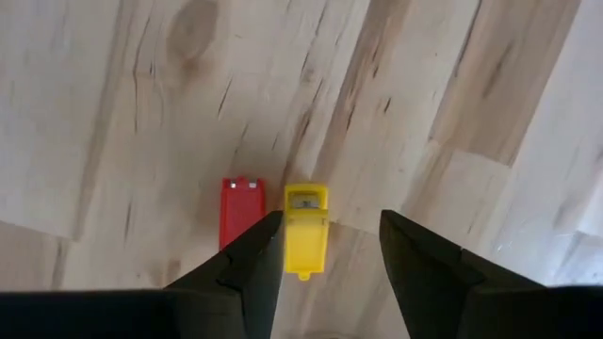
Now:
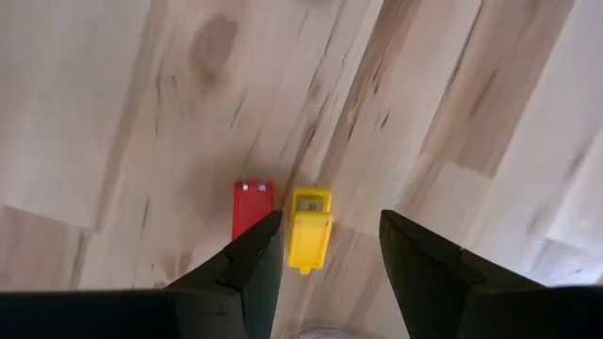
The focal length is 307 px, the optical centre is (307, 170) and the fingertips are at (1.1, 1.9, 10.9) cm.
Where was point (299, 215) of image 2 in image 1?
[292, 213]
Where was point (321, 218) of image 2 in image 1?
[318, 217]
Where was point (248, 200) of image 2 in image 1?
[237, 199]
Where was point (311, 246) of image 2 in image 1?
[309, 248]
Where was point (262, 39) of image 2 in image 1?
[246, 20]
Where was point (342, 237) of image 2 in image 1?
[344, 237]
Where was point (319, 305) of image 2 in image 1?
[323, 314]
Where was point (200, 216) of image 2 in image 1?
[186, 219]
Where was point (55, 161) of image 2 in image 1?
[27, 166]
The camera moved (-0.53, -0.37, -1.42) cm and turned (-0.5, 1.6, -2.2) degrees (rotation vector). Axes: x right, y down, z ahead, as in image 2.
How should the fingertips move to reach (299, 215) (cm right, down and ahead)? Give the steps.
In image 1: (292, 213)
Lens distortion: small
Corrected for the turn = (292, 213) rotated by (0.5, -1.6, 2.2) degrees = (282, 210)
Parallax in x = 282 − 299 = -17 px
Pixels from centre = 282 − 307 = -25 px
Depth = (focal length × move right − pixels from centre × move ahead) ÷ parallax = (307 × (-0.53) − (-25) × (-1.42)) ÷ (-17) = (-162.71 − 35.5) ÷ (-17) = -198.21 ÷ (-17) = 11.7 cm
Right of the camera = (x − centre x) × depth ÷ focal length = (299 − 307) × 11.7 ÷ 307 = -0.3 cm
Down from the camera = (y − centre y) × depth ÷ focal length = (215 − 170) × 11.7 ÷ 307 = 1.7 cm
Offset = (right, down, depth) − fingertips = (-0.3, 1.7, 11.7) − (1.1, 1.9, 10.9) = (-1.4, -0.2, 0.8) cm
Between the fingers? maybe
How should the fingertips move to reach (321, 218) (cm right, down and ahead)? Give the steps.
In image 1: (318, 217)
Lens distortion: small
Corrected for the turn = (318, 217) rotated by (0.5, -1.6, 2.2) degrees = (308, 214)
Parallax in x = 308 − 321 = -13 px
Pixels from centre = 308 − 307 = 1 px
Depth = (focal length × move right − pixels from centre × move ahead) ÷ parallax = (307 × (-0.53) − 1 × (-1.42)) ÷ (-13) = (-162.71 − (-1.42)) ÷ (-13) = -161.29 ÷ (-13) = 12.4 cm
Right of the camera = (x − centre x) × depth ÷ focal length = (321 − 307) × 12.4 ÷ 307 = 0.6 cm
Down from the camera = (y − centre y) × depth ÷ focal length = (218 − 170) × 12.4 ÷ 307 = 1.9 cm
Offset = (right, down, depth) − fingertips = (0.6, 1.9, 12.4) − (1.1, 1.9, 10.9) = (-0.5, 0.0, 1.5) cm
Between the fingers? maybe
